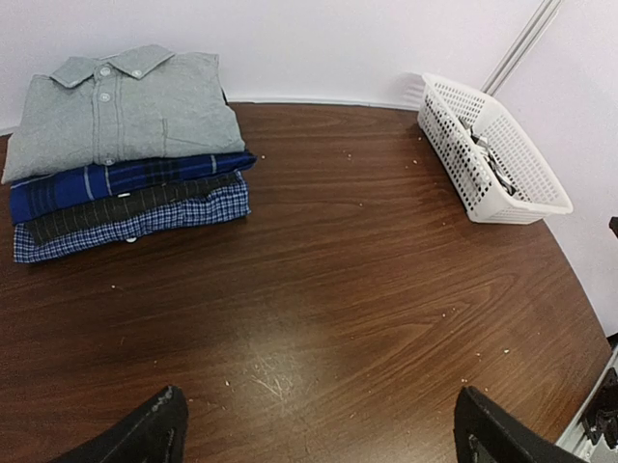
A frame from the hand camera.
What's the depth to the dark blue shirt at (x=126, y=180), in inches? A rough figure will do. Depth: 10 in.
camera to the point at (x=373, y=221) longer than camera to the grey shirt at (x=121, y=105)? yes
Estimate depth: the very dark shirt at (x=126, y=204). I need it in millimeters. Looks like 284 mm.
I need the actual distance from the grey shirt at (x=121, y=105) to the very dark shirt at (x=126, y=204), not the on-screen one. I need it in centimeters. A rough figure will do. approx 10 cm
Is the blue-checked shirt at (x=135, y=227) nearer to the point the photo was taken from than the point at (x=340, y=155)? yes
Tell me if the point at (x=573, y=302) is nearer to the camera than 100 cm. yes
